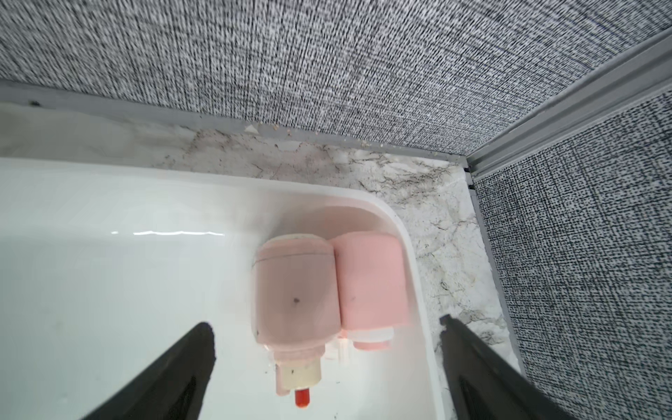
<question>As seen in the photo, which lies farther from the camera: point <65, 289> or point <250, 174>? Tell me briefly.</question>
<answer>Point <250, 174>, by depth.</answer>
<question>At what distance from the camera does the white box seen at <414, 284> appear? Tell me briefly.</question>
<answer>Approximately 7.4 inches.</answer>
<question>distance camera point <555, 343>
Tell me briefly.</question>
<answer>Roughly 12.7 inches from the viewpoint.</answer>
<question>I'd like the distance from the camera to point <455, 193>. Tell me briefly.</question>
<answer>Estimated at 13.8 inches.</answer>
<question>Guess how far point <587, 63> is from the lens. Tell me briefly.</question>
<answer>Its depth is about 10.5 inches.</answer>
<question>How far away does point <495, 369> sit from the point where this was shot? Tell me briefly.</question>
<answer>Estimated at 2.6 inches.</answer>
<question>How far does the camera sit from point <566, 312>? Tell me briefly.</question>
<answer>Somewhere near 12.4 inches.</answer>
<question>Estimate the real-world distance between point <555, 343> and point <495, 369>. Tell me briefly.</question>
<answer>Around 15.5 inches.</answer>
